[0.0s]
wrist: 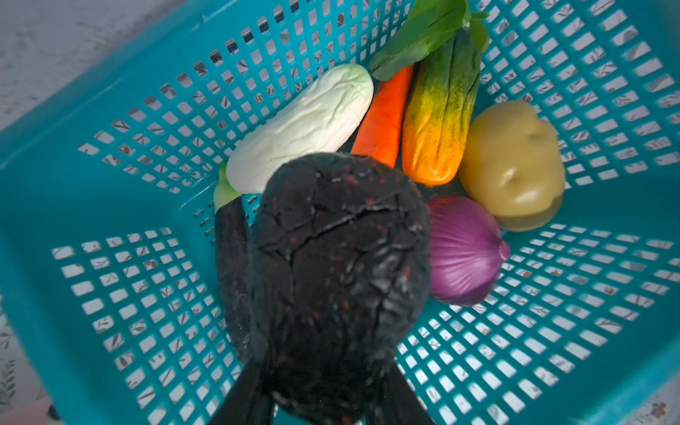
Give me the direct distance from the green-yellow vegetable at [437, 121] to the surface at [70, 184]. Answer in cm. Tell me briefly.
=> It comes to 23.1 cm.
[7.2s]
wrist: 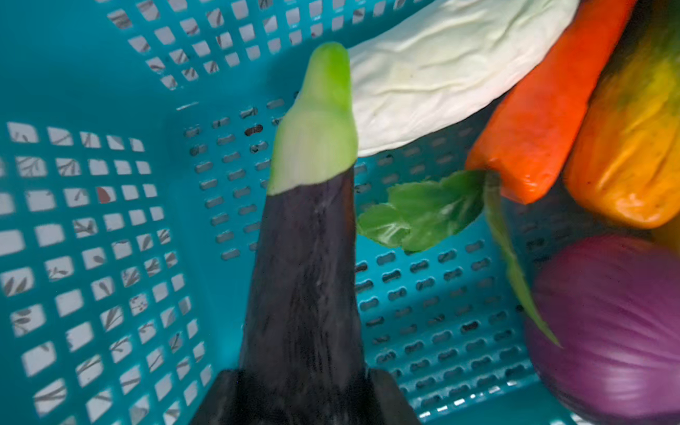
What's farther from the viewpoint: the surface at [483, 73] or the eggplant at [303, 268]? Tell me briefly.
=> The surface at [483, 73] is further away.
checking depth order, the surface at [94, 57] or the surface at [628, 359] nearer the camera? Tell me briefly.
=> The surface at [94, 57] is nearer the lens.
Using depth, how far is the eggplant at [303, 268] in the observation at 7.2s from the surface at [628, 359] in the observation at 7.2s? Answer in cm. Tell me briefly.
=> roughly 13.1 cm
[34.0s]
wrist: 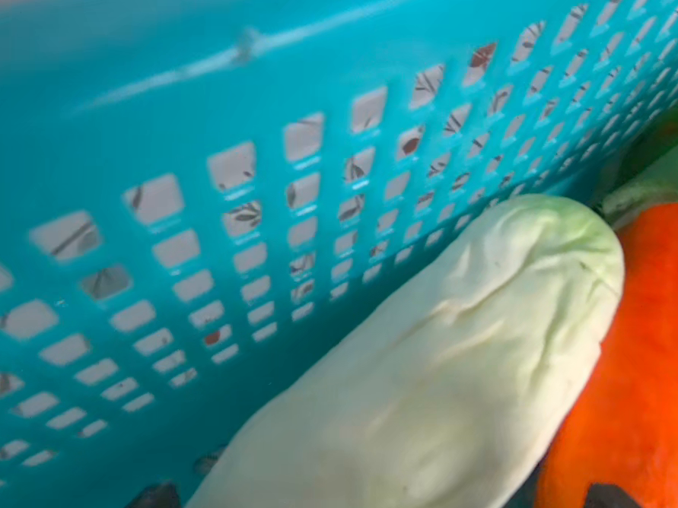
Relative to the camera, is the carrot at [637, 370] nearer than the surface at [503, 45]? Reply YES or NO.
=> NO
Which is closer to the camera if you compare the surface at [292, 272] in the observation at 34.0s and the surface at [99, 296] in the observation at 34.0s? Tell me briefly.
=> The surface at [99, 296] in the observation at 34.0s is nearer the lens.
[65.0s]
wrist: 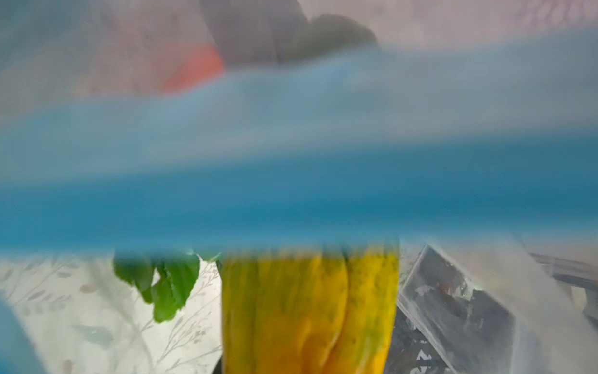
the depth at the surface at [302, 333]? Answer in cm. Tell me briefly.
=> The surface at [302, 333] sits about 6.7 cm away.
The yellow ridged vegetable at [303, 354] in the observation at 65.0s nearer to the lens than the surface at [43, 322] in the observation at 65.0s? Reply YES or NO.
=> YES
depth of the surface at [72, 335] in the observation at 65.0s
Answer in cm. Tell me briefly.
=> It's 22.3 cm away.
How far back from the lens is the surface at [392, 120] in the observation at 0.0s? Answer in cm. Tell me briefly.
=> Looks like 18.3 cm.
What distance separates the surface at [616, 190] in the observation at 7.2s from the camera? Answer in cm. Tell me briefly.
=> That's 16.1 cm.
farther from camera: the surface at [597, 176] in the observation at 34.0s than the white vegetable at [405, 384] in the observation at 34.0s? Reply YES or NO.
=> YES
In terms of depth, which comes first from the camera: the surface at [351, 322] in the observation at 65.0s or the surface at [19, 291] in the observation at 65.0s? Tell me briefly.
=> That would be the surface at [351, 322] in the observation at 65.0s.
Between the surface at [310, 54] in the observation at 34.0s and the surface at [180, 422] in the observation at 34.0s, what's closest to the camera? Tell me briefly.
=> It looks like the surface at [310, 54] in the observation at 34.0s is nearer.
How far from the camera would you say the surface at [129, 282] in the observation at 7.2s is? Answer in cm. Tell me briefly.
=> It's 13.4 cm away.
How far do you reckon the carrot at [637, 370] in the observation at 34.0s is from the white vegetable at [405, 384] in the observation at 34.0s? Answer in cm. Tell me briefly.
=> About 6.8 cm.
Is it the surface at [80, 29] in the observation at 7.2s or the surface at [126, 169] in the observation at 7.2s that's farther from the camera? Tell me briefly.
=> The surface at [126, 169] in the observation at 7.2s sits farther back.
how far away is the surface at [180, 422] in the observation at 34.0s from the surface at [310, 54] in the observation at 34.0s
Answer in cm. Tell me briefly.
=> Approximately 10.3 cm.
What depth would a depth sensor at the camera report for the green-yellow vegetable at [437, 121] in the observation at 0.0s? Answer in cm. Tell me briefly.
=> It's about 17.1 cm away.
